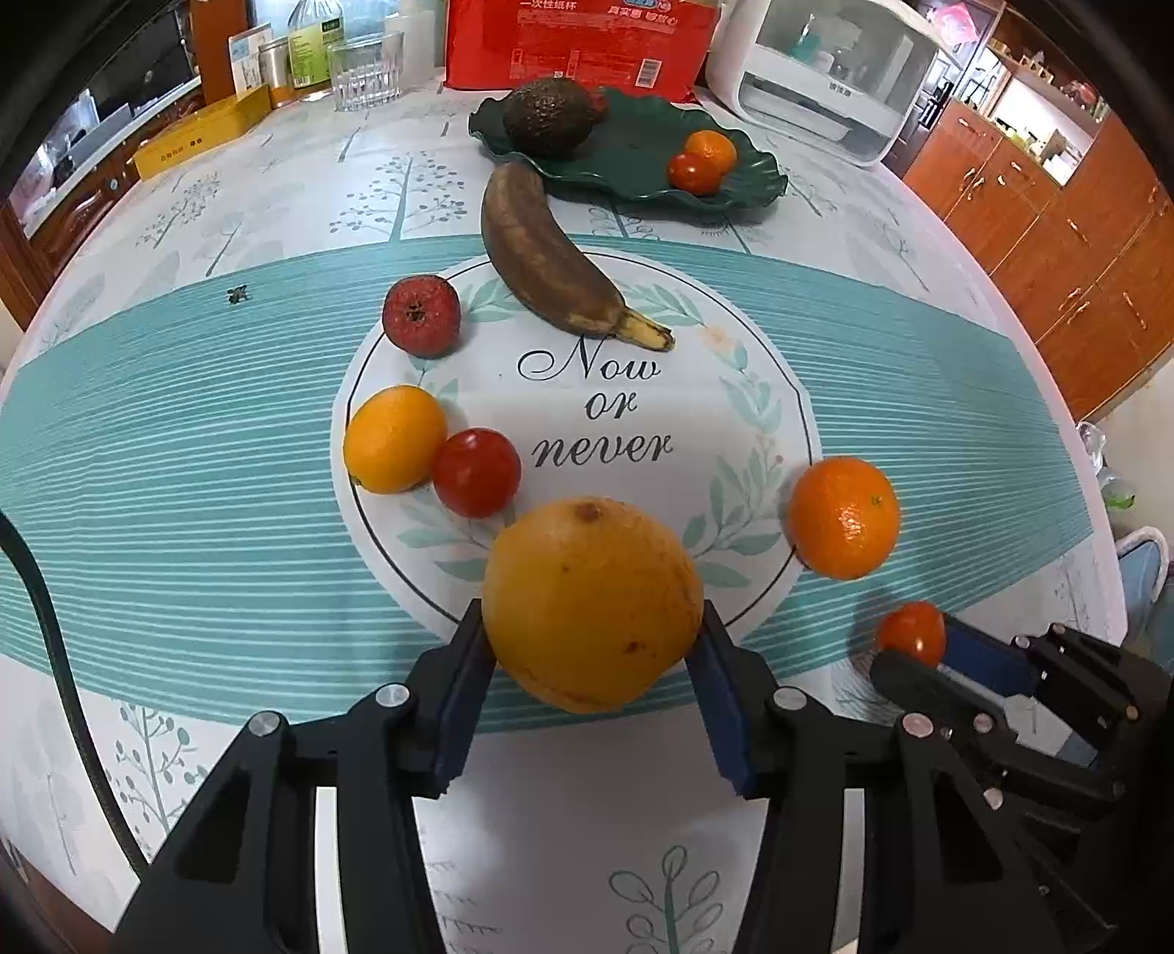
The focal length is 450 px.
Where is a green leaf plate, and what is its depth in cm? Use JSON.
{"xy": [748, 183], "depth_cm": 25.6}
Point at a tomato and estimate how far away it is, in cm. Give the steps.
Position in the image: (478, 473)
Edge pixels: (447, 507), (507, 438)
Span in pixels = √((507 - 447)² + (507 - 438)²) = 91 px
True span ≈ 2.8 cm
Distance from the camera = focal length × true span / span in pixels = 450 × 2.8 / 91 = 13.8 cm
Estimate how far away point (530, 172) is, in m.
0.197
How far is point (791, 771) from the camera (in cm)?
5.7
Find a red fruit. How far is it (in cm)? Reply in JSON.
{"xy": [422, 315], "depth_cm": 15.0}
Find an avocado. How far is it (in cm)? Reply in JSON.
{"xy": [551, 116], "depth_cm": 20.7}
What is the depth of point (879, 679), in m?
0.122
